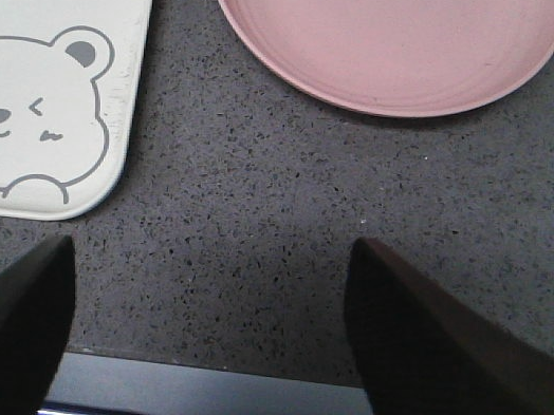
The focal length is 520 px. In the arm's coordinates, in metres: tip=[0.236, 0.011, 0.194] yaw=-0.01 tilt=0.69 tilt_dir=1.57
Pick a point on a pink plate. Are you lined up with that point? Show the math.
Pink plate: at (407, 13)
Going straight down, the gripper lands at: (211, 298)
Offset right in the image ≈ 0.111 m
Offset up in the image ≈ 0.160 m
Image right, in the arm's axes = (cos(yaw), sin(yaw)) = (cos(-0.01), sin(-0.01)) = (1.000, -0.010)
Image up, in the arm's axes = (-sin(yaw), cos(yaw)) = (0.010, 1.000)
Move = offset right × image right + offset up × image up = 0.111 × (1.000, -0.010) + 0.160 × (0.010, 1.000) = (0.113, 0.159) m
Goal = tip + move = (0.236, 0.011) + (0.113, 0.159) = (0.349, 0.170) m
Length of the move = √(0.113² + 0.159²) = 0.195 m
Lined up (within 0.02 m)? 0.195 ≥ 0.02, so no
